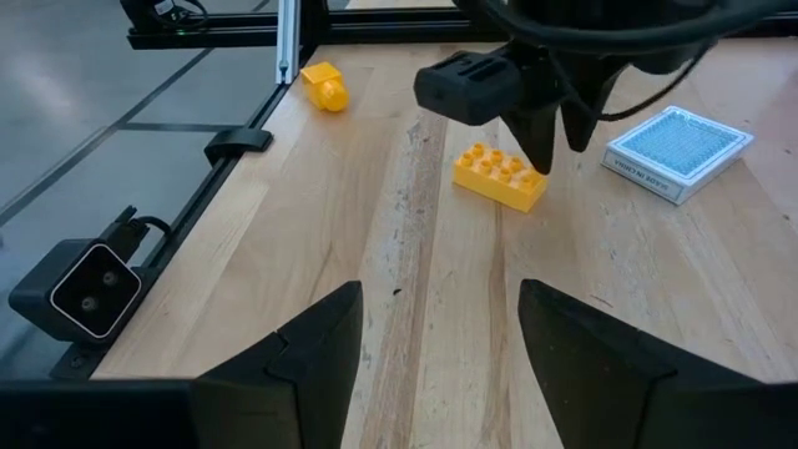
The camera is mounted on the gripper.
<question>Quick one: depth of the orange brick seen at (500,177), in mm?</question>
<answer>289 millimetres</answer>
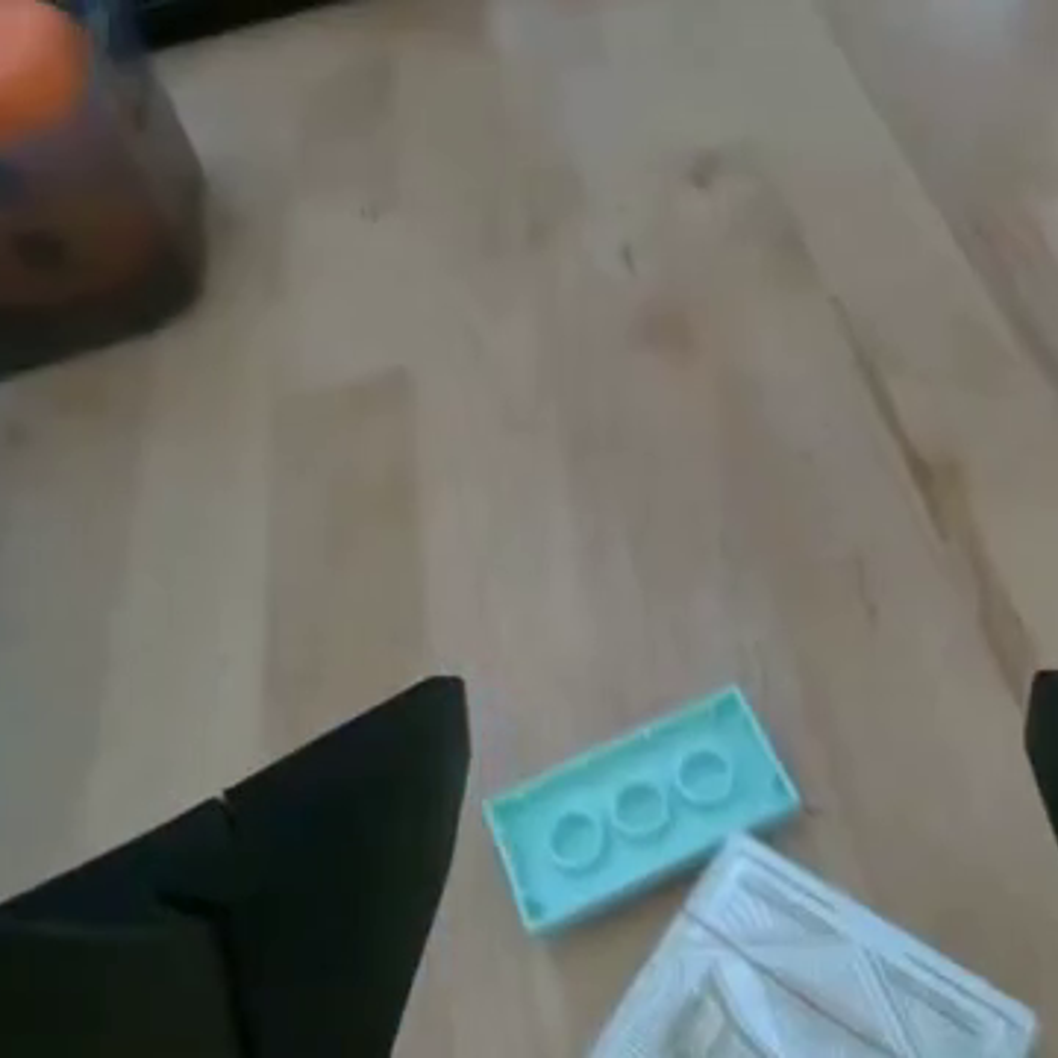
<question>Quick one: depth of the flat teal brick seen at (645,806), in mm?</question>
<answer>208 millimetres</answer>
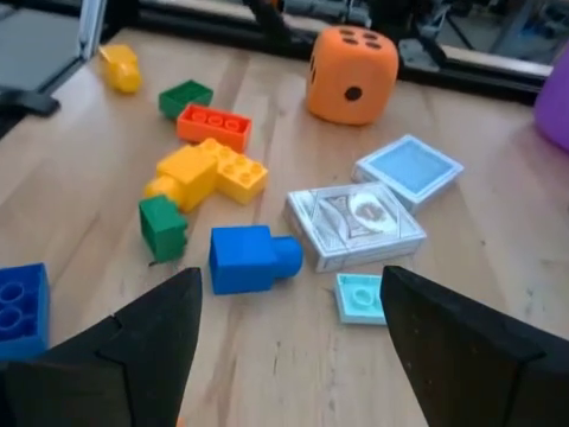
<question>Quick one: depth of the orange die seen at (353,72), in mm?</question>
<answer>380 millimetres</answer>
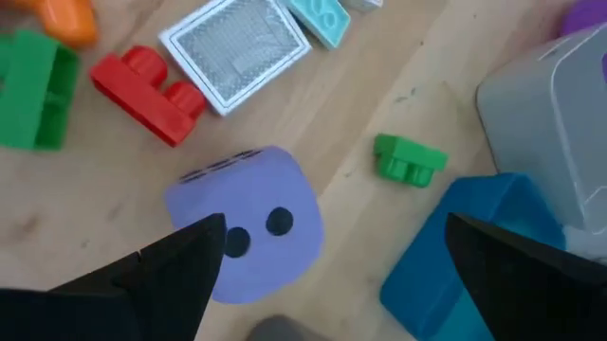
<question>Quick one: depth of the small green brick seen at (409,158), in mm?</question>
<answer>275 millimetres</answer>
